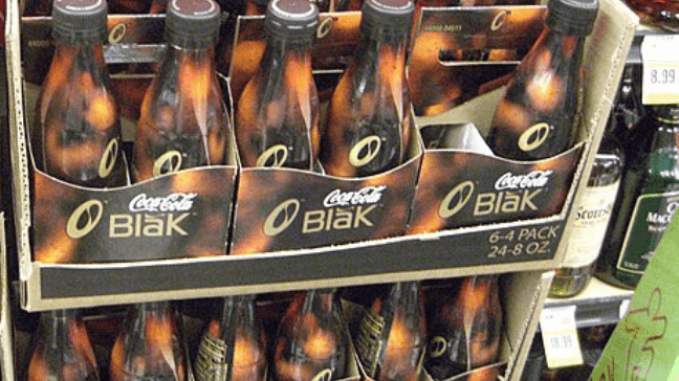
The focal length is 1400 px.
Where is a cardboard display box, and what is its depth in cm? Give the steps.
Location: (299, 262)
Opposite edges: (11, 131), (597, 136)
Span in the image = sqrt((597 - 11)^2 + (136 - 131)^2) = 586 px
Real span: about 39.3 cm
Depth = focal length * real span / span in the image = 1400 * 39.3 / 586 = 93.9 cm
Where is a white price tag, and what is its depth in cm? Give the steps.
Location: (561, 337)
Opposite edges: (555, 307), (565, 366)
Span in the image = sqrt((565 - 555)^2 + (366 - 307)^2) = 60 px
Real span: about 5.3 cm
Depth = focal length * real span / span in the image = 1400 * 5.3 / 60 = 123.7 cm
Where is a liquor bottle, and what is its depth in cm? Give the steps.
Location: (592, 213)
Opposite edges: (565, 296), (617, 108)
Span in the image = sqrt((617 - 565)^2 + (296 - 108)^2) = 195 px
Real span: about 17.0 cm
Depth = focal length * real span / span in the image = 1400 * 17.0 / 195 = 122.1 cm
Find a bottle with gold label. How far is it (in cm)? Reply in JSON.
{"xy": [80, 99], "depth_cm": 88.6}
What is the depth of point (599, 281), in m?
1.288
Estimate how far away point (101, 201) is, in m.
0.863
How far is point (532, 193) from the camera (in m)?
0.944
